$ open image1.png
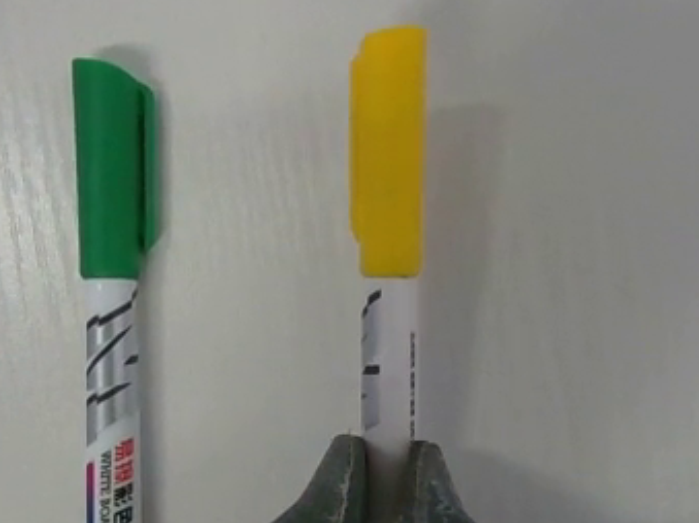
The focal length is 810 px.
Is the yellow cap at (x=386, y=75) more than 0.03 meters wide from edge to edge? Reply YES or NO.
NO

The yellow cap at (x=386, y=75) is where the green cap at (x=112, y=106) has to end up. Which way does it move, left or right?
right

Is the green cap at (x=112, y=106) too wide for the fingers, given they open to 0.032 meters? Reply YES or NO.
NO

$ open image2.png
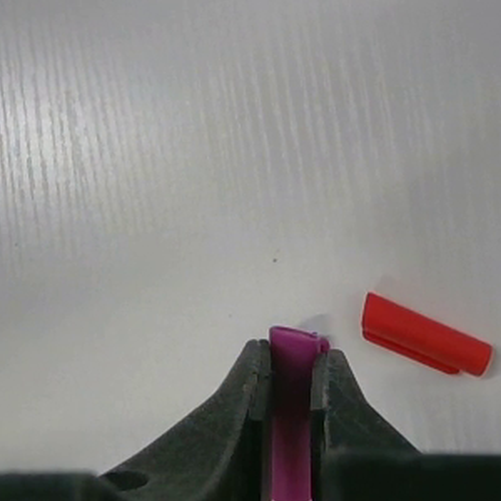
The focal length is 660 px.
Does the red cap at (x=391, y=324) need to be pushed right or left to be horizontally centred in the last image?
left

